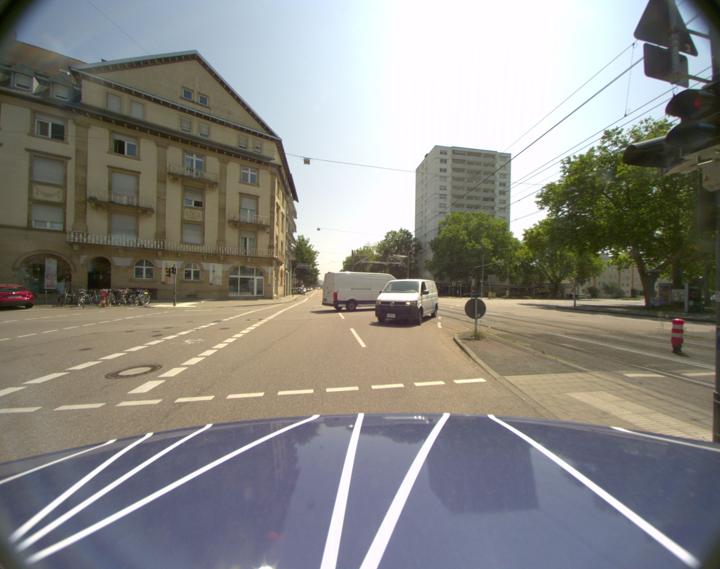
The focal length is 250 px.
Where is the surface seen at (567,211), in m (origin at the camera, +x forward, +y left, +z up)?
(27.27, -22.24, 8.15)

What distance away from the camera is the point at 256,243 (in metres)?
28.0

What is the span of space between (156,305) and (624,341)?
2759 cm

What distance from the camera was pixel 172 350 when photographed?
22.3 ft

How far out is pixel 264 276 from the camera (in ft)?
94.0

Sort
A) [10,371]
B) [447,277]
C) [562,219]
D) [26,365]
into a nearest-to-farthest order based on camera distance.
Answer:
[10,371], [26,365], [562,219], [447,277]

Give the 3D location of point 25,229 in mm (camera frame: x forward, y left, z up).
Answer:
(18980, 25241, 4354)

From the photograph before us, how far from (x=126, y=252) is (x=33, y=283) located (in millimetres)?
6988

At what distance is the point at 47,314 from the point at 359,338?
19.4m

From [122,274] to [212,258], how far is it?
276 inches

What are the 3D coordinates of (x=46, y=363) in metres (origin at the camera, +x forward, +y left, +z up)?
(5.74, 7.15, -1.73)

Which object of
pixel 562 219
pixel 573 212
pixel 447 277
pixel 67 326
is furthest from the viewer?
pixel 447 277

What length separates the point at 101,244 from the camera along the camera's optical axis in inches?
816

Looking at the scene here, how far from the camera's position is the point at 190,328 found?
10.1 metres

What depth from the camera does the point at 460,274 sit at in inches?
2589

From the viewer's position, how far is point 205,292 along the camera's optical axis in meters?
25.4

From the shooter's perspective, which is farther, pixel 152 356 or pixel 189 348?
pixel 189 348

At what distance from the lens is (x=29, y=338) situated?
27.2 ft

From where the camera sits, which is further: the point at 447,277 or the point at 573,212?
the point at 447,277

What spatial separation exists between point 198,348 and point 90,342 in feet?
12.5

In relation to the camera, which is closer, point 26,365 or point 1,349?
point 26,365

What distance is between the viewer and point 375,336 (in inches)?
346

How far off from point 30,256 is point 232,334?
23.2 meters
